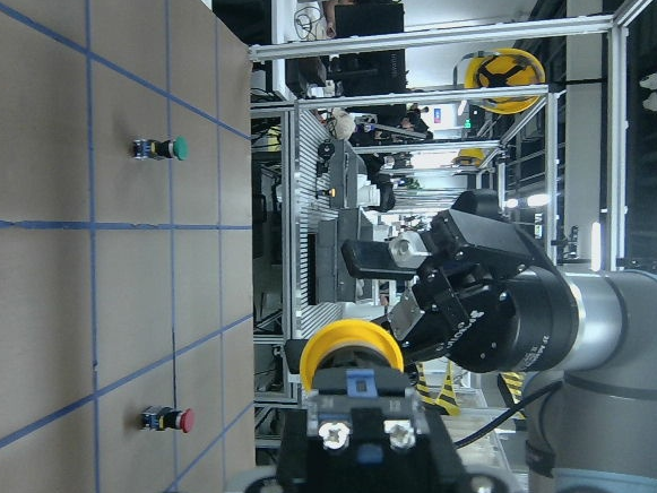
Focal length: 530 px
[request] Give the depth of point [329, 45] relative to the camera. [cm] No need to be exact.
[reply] 134 centimetres.
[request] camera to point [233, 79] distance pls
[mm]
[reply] 1256 millimetres.
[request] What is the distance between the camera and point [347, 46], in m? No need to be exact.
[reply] 1.34 metres.
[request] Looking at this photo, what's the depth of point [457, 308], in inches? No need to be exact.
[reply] 12 inches.
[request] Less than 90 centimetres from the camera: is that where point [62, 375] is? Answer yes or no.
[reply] Yes.
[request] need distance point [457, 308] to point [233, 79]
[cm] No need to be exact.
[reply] 109 centimetres.
